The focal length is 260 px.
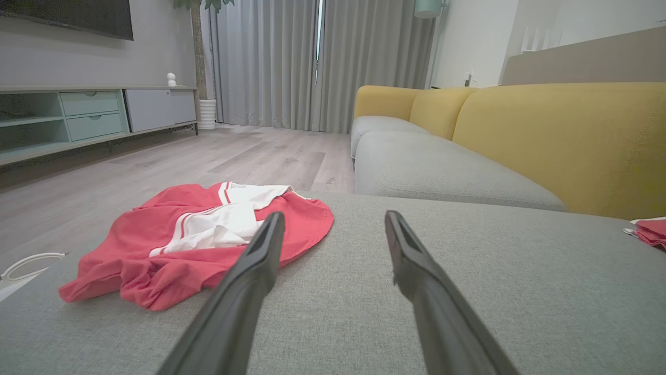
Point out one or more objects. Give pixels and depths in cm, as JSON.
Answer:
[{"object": "TV cabinet", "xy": [78, 114], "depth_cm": 149.3}]

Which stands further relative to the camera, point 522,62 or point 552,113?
point 522,62

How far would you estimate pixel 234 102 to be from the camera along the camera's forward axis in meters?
3.645

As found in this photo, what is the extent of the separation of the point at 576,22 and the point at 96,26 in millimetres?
3164

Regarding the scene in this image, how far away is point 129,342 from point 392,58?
386.5 cm

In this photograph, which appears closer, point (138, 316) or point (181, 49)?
point (138, 316)

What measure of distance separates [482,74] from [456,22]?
1031mm

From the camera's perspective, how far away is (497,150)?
1.136 m

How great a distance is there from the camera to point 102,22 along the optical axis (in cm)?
179.1

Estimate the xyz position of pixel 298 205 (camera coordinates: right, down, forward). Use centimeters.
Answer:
(-5.2, 1.1, 39.4)

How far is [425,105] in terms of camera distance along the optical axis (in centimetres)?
223.3

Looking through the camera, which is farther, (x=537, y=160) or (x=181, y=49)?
(x=181, y=49)

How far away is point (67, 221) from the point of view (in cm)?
101.2

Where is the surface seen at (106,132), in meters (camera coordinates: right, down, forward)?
(-1.556, -0.456, 1.698)

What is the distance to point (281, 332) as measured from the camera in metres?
0.211

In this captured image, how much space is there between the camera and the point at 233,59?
3453mm

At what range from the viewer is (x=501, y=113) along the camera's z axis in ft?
3.739

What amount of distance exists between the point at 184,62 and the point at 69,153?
166.9 centimetres
